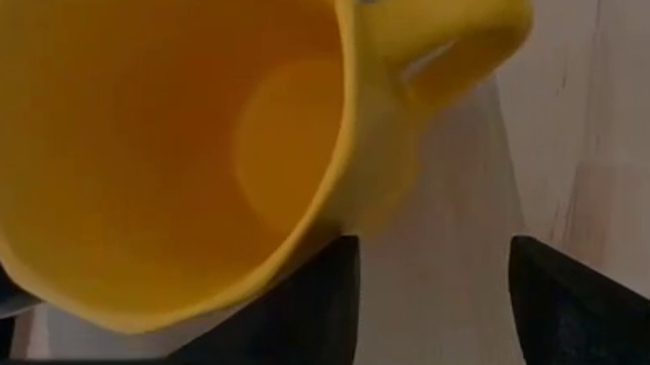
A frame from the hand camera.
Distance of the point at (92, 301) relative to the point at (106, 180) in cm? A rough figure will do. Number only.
4
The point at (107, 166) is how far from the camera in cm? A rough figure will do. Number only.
14
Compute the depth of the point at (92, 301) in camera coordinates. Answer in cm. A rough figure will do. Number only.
11
